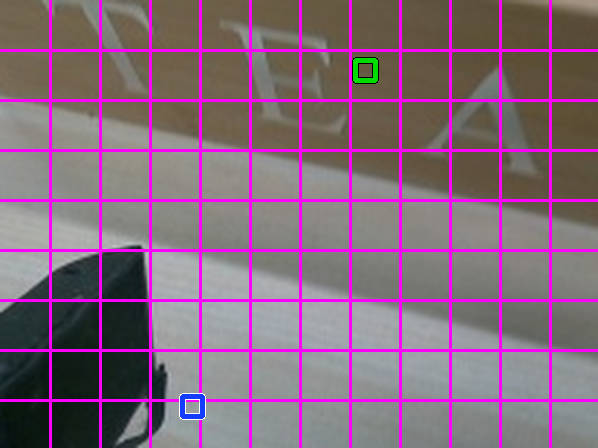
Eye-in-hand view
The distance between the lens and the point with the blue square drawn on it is 16.3 centimetres.
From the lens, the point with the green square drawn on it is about 14.9 centimetres away.
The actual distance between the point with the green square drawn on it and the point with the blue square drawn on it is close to 9.4 centimetres.
